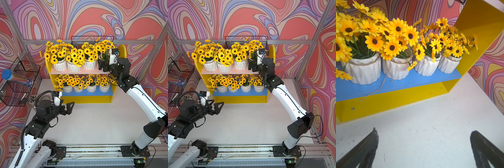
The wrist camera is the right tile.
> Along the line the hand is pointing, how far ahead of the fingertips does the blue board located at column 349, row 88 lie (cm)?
14.9 cm.
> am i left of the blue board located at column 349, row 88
No.
